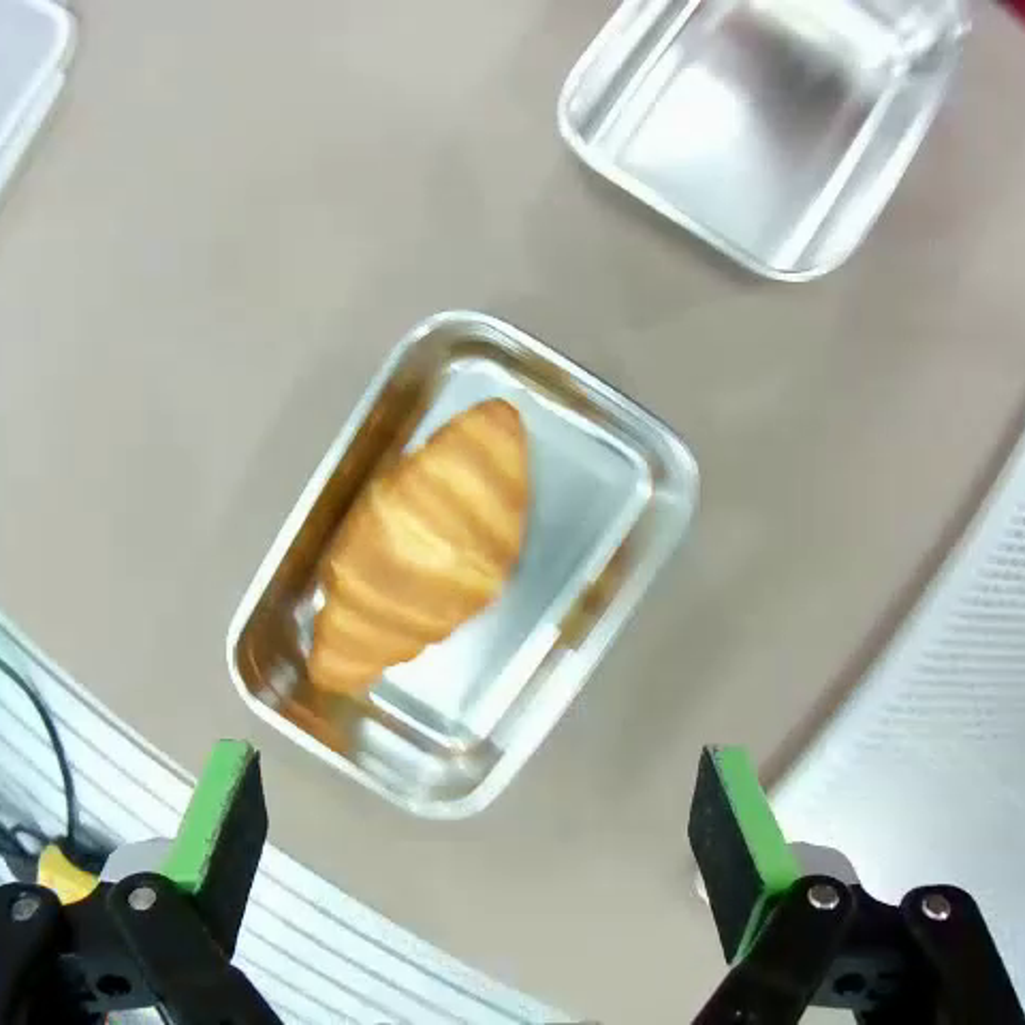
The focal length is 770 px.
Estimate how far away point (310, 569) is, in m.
0.326
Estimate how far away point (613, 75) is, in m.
0.295
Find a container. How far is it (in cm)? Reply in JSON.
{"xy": [453, 720], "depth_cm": 35.0}
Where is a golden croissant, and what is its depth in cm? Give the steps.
Position in the image: (426, 549)
Edges: (314, 634), (526, 468)
Apparent size = √((526 − 314)² + (634 − 468)²) = 269 px
True size ≈ 11.4 cm
Depth = focal length × true size ÷ apparent size = 770 × 11.4 ÷ 269 = 32.6 cm
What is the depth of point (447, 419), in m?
0.333
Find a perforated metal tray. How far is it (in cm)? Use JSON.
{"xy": [989, 763], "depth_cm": 33.5}
